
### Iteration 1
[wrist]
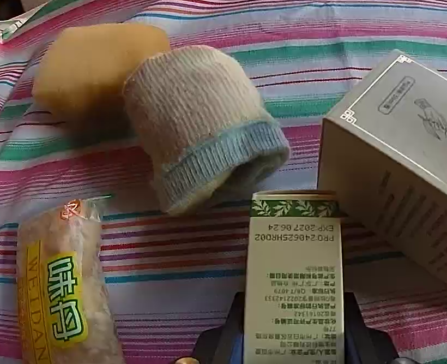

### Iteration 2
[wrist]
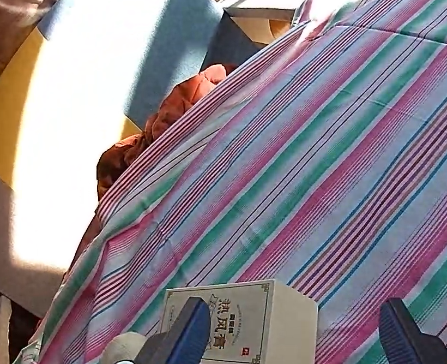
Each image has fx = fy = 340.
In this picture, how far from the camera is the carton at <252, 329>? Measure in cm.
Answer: 16.5 cm
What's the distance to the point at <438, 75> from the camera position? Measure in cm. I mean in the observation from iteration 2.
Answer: 23.1 cm
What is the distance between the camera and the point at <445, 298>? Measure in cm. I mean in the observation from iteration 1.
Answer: 10.7 cm
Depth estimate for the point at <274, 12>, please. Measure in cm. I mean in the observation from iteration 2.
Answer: 60.2 cm
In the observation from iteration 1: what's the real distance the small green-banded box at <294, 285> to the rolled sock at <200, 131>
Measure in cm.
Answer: 6.4 cm
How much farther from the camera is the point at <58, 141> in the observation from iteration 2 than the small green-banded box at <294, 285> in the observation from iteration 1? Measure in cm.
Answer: 75.3 cm
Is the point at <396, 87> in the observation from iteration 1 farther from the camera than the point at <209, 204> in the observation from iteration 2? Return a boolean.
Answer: False
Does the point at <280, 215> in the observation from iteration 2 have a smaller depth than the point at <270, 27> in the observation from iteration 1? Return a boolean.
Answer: False
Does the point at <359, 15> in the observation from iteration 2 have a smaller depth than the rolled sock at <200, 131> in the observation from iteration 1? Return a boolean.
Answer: False
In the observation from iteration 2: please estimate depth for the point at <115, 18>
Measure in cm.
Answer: 78.3 cm
